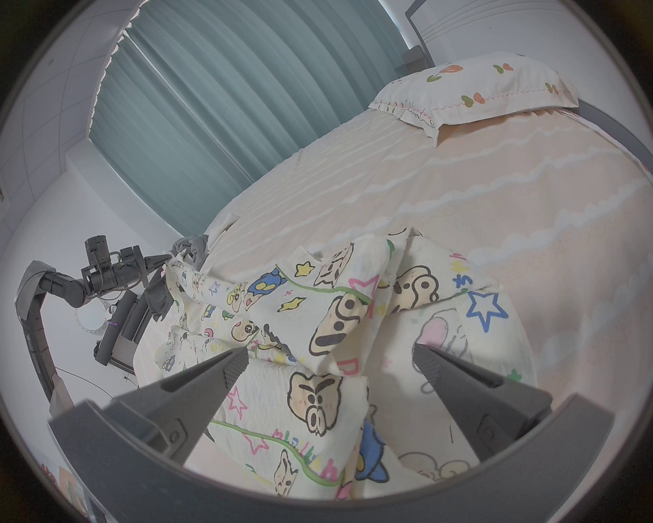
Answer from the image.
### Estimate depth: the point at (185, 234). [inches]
~85.4 in

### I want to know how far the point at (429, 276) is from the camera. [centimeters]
~10.1 cm

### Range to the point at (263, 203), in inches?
~22.1 in

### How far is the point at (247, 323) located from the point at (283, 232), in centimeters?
~16.9 cm

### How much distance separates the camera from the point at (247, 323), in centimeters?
~20.6 cm

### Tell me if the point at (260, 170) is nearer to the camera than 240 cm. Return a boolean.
true

